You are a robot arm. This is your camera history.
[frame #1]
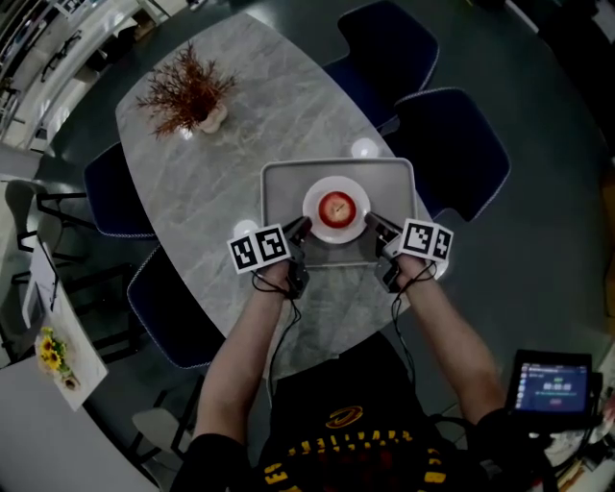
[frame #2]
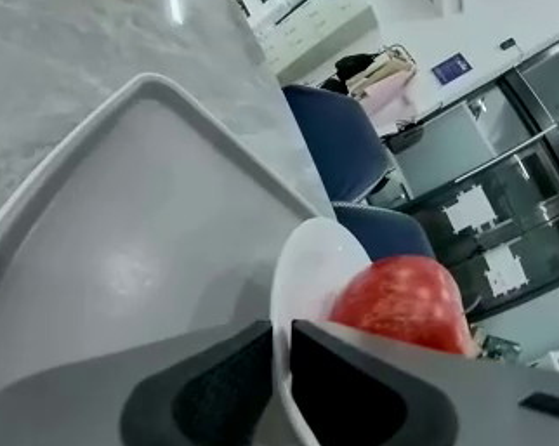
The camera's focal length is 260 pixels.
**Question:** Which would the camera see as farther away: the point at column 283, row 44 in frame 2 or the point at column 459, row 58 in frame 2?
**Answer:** point at column 283, row 44 in frame 2

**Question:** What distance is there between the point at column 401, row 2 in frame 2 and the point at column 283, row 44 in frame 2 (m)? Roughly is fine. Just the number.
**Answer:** 1.8

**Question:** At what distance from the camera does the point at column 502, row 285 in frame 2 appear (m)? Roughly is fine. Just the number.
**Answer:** 2.6

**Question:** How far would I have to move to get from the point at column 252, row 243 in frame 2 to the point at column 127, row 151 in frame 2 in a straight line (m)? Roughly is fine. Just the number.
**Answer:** 0.1

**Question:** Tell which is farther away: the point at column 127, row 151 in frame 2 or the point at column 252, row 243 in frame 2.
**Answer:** point at column 252, row 243 in frame 2

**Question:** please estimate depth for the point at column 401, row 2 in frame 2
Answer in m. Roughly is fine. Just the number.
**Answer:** 2.8

